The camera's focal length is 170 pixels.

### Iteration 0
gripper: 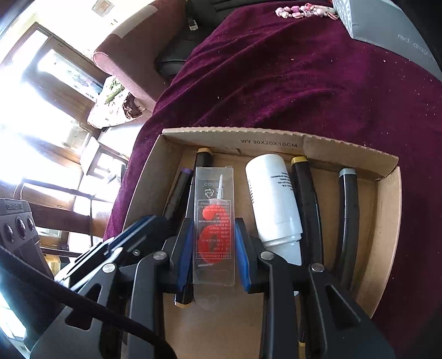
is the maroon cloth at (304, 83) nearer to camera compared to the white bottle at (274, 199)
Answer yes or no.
No.
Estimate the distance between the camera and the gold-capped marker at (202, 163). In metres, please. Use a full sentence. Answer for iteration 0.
The distance from the camera to the gold-capped marker at (202, 163) is 0.149 metres.

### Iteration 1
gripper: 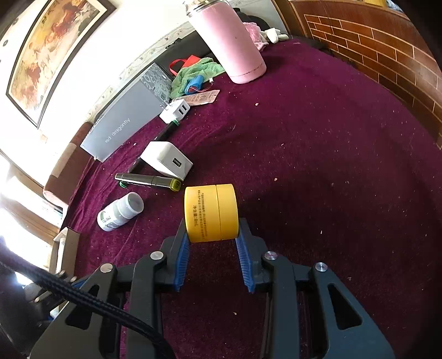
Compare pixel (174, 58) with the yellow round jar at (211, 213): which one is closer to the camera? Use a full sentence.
The nearer to the camera, of pixel (174, 58) and the yellow round jar at (211, 213), is the yellow round jar at (211, 213).
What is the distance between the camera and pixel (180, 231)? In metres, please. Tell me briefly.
Pixel (180, 231) is at a depth of 0.097 metres.
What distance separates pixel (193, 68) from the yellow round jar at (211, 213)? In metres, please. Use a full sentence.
The distance separating pixel (193, 68) and the yellow round jar at (211, 213) is roughly 0.398 metres.
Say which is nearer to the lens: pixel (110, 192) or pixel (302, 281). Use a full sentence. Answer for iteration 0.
In the comparison between pixel (110, 192) and pixel (302, 281), the closer to the camera is pixel (302, 281).

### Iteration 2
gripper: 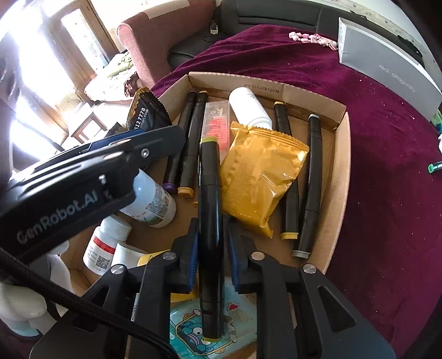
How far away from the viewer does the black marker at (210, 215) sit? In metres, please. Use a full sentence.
The distance between the lens and the black marker at (210, 215) is 0.105 metres.
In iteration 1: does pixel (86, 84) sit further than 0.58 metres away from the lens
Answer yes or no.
Yes.
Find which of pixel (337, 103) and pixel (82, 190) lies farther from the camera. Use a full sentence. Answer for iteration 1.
Ranking pixel (337, 103) and pixel (82, 190) by depth, the farther comes out as pixel (82, 190).
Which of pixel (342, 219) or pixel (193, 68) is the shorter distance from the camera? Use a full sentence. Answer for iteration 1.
In the depth comparison of pixel (342, 219) and pixel (193, 68), the closer one is pixel (342, 219).
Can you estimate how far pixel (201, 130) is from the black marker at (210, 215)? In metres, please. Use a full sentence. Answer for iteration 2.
The Euclidean distance from the black marker at (210, 215) to pixel (201, 130) measures 0.097 metres.
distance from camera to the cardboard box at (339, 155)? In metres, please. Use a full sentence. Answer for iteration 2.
Looking through the camera, the cardboard box at (339, 155) is about 0.121 metres away.
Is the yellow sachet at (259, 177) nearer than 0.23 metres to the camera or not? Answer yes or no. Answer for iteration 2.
Yes.
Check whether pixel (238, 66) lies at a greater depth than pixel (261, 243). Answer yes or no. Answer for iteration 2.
Yes.
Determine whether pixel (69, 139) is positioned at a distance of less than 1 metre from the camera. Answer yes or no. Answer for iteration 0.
No.
